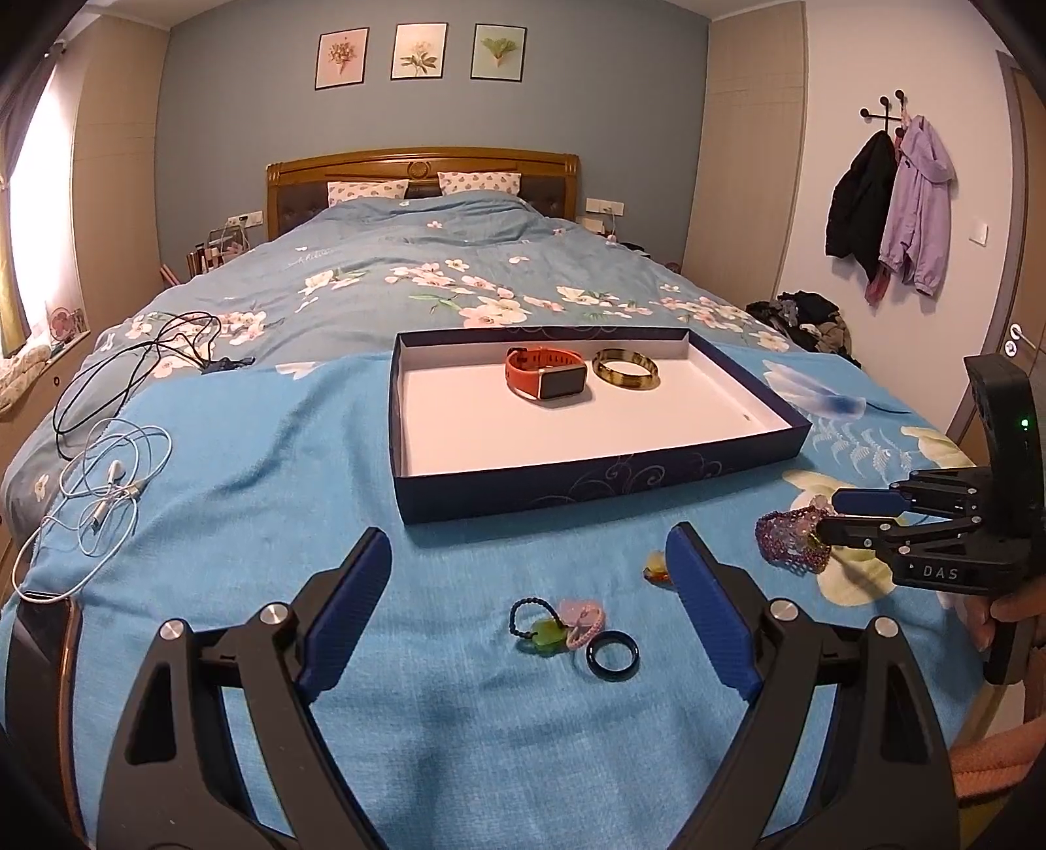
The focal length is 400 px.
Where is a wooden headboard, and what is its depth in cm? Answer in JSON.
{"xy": [295, 184], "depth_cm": 167.0}
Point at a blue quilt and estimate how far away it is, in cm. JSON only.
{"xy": [466, 742], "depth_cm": 10.9}
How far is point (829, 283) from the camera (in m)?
1.396
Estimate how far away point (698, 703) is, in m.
0.124
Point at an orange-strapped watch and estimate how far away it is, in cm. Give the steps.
Position in the image: (539, 373)
Edges: (505, 373), (586, 375)
Apparent size = √((586 - 505)² + (375 - 373)²) = 81 px
Physical size ≈ 6.3 cm
Distance from the camera = focal length · physical size / apparent size = 400 · 6.3 / 81 = 31.1 cm
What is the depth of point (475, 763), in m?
0.102
